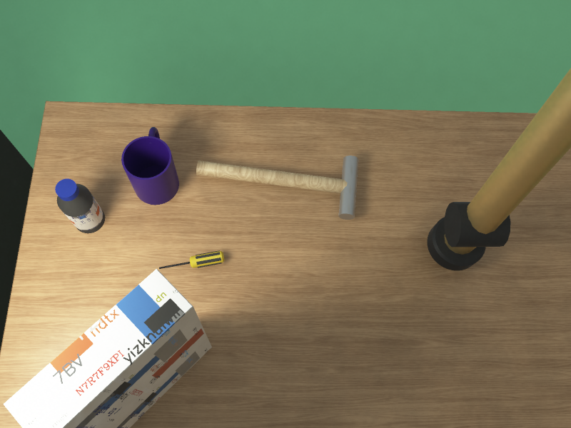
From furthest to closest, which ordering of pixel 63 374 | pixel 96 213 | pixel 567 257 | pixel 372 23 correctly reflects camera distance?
pixel 372 23 > pixel 567 257 > pixel 96 213 > pixel 63 374

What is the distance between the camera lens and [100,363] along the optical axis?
0.52 metres

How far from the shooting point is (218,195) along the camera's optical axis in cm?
91.9

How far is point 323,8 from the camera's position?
2112 millimetres

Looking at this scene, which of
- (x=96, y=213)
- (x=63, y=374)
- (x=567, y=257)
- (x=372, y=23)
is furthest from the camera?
(x=372, y=23)

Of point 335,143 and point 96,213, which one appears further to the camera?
point 335,143

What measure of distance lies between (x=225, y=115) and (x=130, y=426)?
0.54 metres

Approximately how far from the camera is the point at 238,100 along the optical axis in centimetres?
193.1

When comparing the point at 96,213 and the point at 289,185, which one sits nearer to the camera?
the point at 96,213

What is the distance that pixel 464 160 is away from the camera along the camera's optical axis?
974 millimetres

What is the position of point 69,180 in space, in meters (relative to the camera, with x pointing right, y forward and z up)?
(-0.313, 0.778, 0.049)

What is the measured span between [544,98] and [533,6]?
44.5 centimetres

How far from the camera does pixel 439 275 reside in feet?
2.92

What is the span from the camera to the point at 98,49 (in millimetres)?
1975

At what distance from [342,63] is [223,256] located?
4.456 ft

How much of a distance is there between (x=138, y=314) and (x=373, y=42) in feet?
5.81

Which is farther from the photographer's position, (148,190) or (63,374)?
(148,190)

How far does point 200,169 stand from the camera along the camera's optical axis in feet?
2.98

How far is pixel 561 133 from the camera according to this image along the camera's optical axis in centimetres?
57.3

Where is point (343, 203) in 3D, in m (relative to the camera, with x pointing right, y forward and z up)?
(0.098, 0.901, 0.017)

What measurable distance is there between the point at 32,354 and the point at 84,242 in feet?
0.61

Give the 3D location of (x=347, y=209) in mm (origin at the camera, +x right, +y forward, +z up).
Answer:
(104, 895, 8)

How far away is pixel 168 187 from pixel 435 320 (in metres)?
0.48
